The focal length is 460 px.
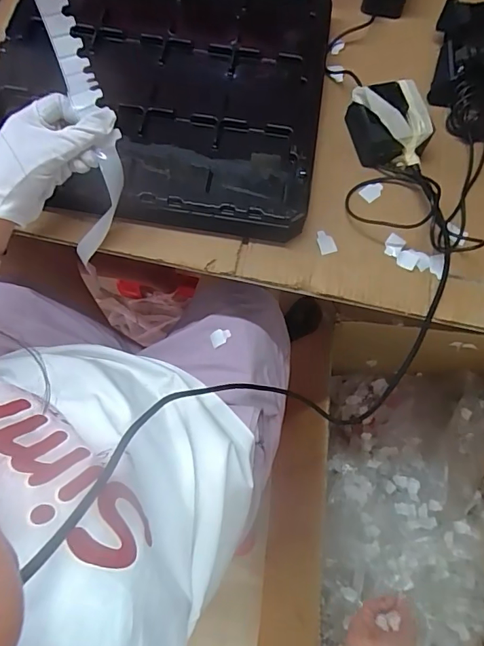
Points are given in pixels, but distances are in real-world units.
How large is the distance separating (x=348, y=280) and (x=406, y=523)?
0.549 m

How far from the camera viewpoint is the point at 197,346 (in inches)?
21.74

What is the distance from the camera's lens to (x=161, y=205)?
1.498ft

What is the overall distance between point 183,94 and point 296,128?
12.9 cm

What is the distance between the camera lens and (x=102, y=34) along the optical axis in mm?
503

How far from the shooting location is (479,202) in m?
0.499

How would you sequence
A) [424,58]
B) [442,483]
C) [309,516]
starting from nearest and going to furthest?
[424,58], [309,516], [442,483]

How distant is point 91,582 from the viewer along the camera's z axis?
0.767 feet

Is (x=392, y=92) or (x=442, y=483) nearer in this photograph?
(x=392, y=92)

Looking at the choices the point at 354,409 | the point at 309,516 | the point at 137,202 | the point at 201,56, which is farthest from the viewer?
the point at 354,409

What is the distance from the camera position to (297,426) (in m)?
0.801

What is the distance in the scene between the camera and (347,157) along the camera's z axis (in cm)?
51.3

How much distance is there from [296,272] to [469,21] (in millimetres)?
375

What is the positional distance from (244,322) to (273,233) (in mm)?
127

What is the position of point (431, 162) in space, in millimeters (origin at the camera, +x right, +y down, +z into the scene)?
(214, -184, 517)

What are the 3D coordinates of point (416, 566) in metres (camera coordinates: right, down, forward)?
(0.274, 0.381, 0.750)

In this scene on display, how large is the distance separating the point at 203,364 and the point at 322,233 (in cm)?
20.1

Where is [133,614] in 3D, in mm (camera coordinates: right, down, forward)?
(-56, 149, 241)

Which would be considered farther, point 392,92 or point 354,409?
point 354,409

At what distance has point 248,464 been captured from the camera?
46.6 cm

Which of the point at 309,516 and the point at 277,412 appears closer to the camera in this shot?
the point at 277,412

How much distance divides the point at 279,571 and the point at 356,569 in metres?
0.191

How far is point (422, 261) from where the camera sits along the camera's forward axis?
47.7cm
